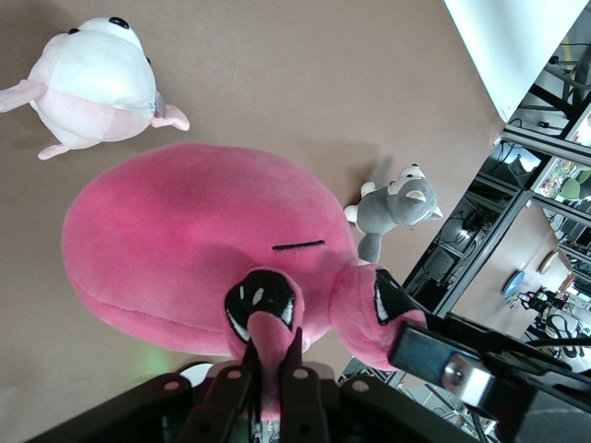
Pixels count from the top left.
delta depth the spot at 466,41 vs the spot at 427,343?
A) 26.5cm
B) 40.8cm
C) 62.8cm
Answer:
C
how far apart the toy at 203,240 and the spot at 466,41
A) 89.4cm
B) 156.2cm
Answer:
A
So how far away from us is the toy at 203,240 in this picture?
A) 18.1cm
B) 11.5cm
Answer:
A
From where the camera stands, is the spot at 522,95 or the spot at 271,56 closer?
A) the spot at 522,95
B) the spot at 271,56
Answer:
B
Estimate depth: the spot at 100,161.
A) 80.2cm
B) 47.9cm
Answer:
B
